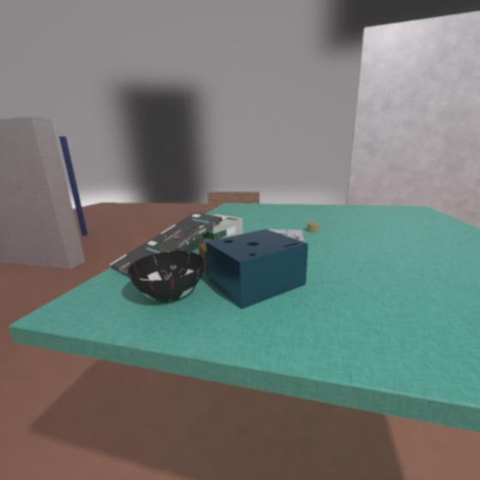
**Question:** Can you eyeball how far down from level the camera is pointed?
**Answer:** Roughly 18°

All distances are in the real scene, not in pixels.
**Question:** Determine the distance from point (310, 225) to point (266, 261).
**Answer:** Roughly 38cm

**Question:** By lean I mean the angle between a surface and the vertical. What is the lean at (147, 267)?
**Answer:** Roughly 20°

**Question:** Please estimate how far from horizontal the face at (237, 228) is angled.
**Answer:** Roughly 90°

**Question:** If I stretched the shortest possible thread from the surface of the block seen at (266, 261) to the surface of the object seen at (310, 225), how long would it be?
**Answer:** Roughly 25cm

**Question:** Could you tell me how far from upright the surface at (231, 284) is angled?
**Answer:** Roughly 0°

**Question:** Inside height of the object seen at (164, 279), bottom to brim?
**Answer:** Roughly 4cm

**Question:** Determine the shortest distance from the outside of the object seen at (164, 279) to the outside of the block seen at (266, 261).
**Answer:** Roughly 1cm

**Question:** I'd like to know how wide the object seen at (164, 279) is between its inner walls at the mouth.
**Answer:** Roughly 11cm

